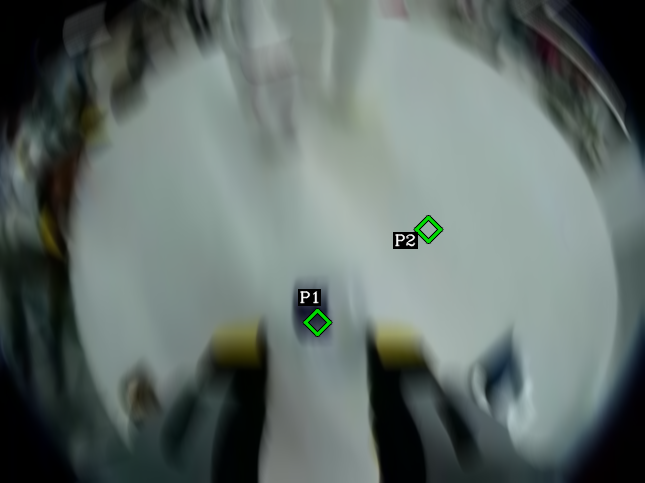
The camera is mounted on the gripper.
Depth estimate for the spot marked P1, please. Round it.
0.14m
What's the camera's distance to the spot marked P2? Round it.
0.16m
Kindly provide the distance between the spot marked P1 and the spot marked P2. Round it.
0.11m
